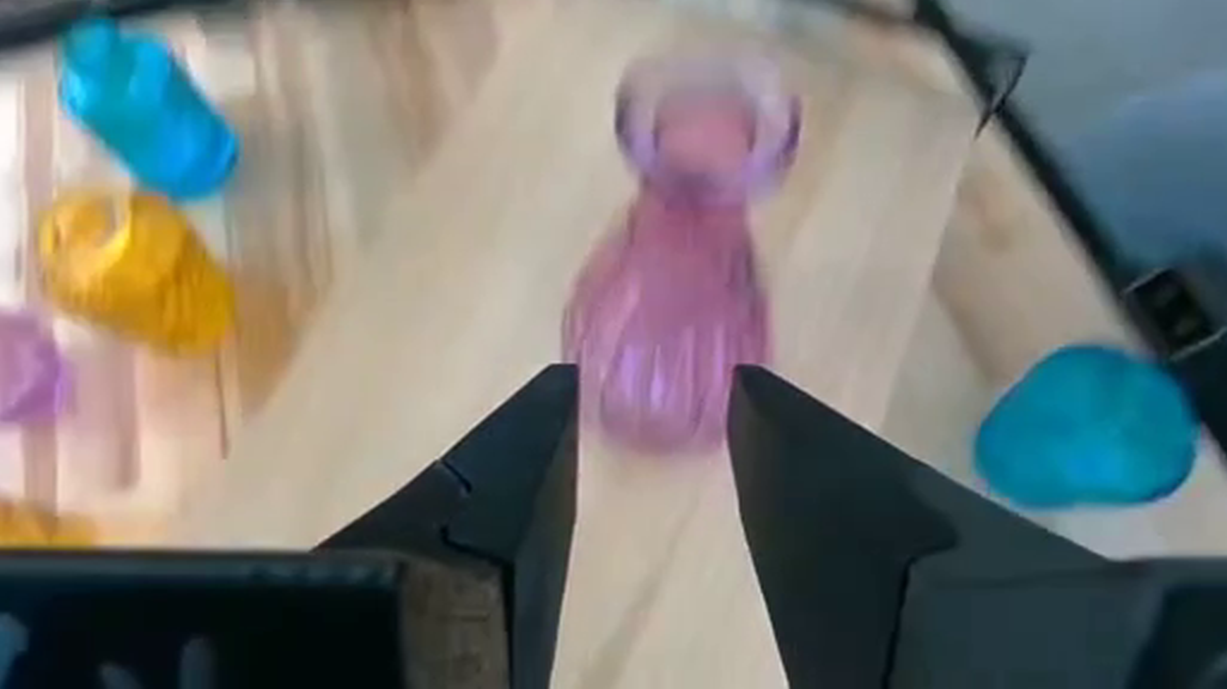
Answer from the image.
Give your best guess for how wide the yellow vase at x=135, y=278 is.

68 mm

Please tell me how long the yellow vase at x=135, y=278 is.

99 mm

